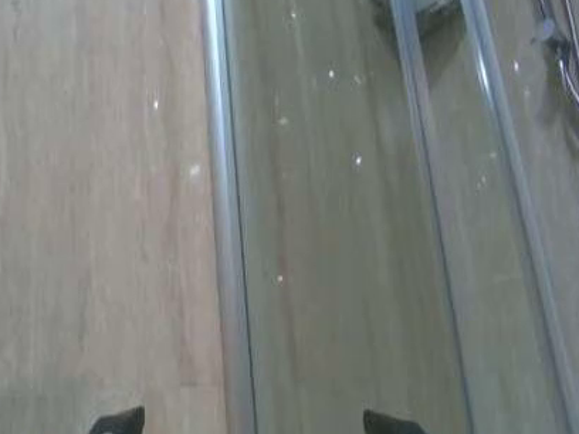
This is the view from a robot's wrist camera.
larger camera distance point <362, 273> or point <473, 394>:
point <362, 273>
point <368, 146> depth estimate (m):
0.666
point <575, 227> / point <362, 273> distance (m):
0.840
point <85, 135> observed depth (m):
0.701
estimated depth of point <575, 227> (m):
1.228
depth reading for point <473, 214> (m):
0.562
